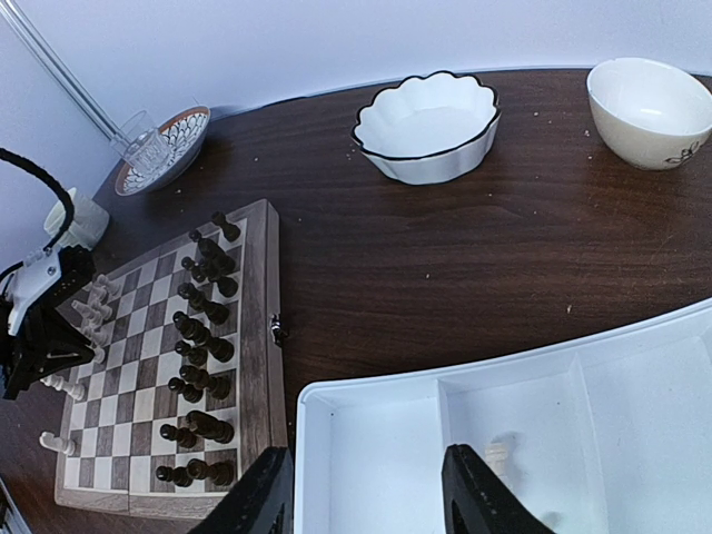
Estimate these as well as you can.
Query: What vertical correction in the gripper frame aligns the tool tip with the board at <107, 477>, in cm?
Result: The up/down offset of the board at <107, 477> from the tool axis, in the tool frame, is 18 centimeters down.
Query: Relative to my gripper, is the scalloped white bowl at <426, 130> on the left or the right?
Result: Right!
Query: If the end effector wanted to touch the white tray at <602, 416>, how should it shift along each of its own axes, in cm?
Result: In the end effector's own frame, reaching the white tray at <602, 416> takes a move of 14 centimeters right, 7 centimeters down and 7 centimeters forward.
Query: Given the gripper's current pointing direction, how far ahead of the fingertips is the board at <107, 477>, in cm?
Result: Something like 8 centimeters.
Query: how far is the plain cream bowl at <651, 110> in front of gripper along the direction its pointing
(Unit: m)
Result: Approximately 0.23 meters.
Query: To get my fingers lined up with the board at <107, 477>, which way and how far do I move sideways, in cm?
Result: My estimate is 23 centimeters left.
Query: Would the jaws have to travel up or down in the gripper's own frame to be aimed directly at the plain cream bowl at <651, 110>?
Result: For pointing at the plain cream bowl at <651, 110>, the required vertical shift in gripper coordinates is up.
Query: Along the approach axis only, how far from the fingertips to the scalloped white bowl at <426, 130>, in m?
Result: 0.33 meters more.
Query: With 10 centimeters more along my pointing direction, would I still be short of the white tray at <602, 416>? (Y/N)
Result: N
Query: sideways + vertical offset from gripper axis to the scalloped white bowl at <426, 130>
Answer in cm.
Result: Move the gripper 6 centimeters right and 7 centimeters up.
